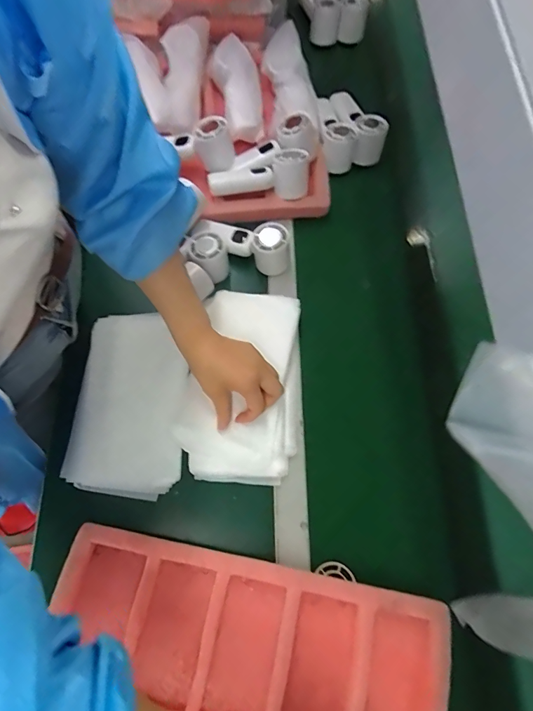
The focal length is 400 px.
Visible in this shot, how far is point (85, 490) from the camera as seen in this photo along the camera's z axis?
48.7cm

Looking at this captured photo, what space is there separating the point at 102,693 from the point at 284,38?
2.911 ft

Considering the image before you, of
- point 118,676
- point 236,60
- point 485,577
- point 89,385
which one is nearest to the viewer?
point 118,676

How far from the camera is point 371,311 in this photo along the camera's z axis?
24.87 inches

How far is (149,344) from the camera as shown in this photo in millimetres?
572

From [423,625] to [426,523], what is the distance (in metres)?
0.113

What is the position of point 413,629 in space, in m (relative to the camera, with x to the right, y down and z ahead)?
(0.164, 0.307, 0.432)

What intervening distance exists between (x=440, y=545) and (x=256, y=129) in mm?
682

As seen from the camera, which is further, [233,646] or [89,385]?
[89,385]

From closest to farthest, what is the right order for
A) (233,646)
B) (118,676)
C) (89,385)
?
(118,676)
(233,646)
(89,385)

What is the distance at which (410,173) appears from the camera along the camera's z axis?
2.429ft

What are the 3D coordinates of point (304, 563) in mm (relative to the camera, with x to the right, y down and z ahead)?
(46, 253, 465)

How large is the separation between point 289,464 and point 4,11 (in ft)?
1.521

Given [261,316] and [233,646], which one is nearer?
[233,646]

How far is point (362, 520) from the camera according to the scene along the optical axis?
51.8 centimetres

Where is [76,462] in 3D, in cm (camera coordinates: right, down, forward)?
(-25.0, 14.1, 49.9)

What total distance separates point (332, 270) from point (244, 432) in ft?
1.021

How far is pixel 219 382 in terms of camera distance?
47.2 cm

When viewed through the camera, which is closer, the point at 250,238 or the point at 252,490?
the point at 252,490

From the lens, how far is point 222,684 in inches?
15.70

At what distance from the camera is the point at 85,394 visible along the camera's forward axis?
547mm

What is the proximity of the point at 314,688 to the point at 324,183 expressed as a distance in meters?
0.689

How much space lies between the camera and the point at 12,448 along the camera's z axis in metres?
0.394
